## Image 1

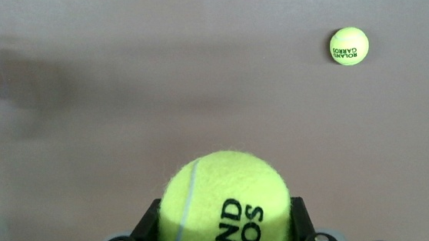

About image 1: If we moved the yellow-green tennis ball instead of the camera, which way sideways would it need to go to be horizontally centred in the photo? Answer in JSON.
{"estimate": "left"}
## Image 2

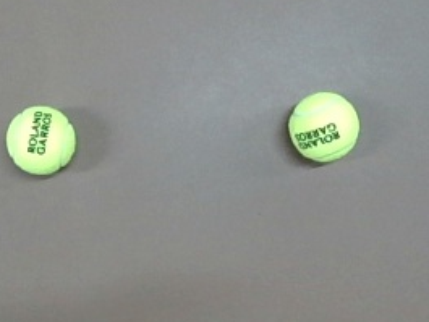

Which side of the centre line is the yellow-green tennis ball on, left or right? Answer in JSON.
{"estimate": "left"}
